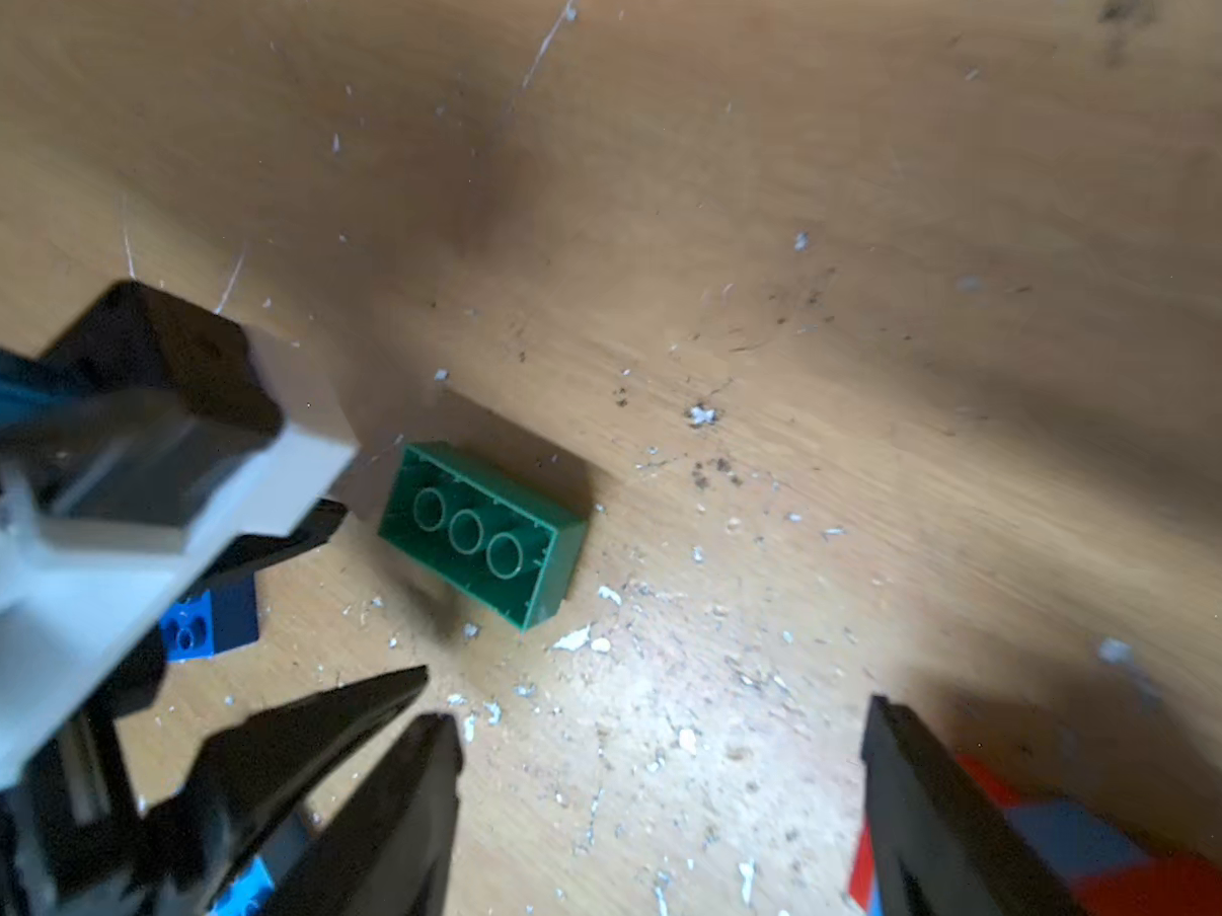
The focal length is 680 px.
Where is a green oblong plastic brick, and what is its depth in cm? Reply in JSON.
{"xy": [526, 523], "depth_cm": 22.1}
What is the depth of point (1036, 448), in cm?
17.2
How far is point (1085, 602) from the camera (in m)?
0.165
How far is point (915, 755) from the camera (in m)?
0.086
